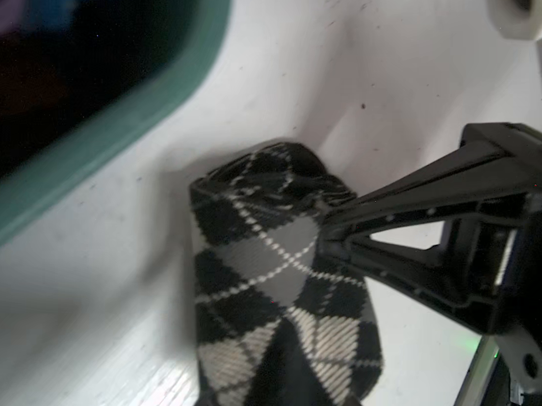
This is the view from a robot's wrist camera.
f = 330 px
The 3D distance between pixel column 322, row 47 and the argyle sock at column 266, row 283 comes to 12 centimeters.
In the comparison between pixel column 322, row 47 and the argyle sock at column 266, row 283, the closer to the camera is the argyle sock at column 266, row 283.
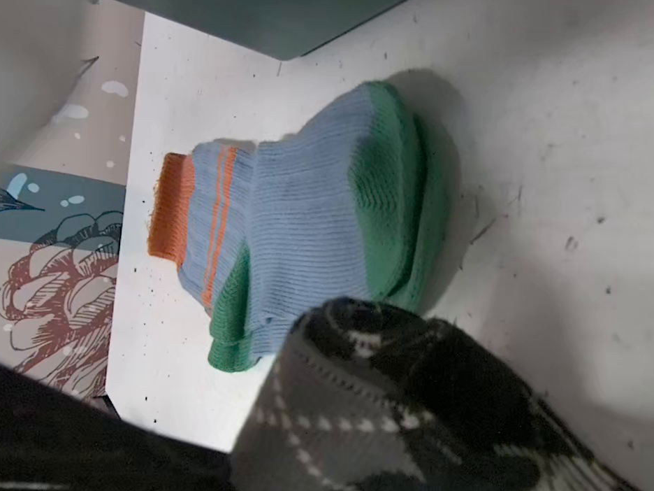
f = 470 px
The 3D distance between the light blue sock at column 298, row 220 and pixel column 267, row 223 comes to 3 centimeters.
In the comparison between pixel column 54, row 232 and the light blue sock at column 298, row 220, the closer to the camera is the light blue sock at column 298, row 220.
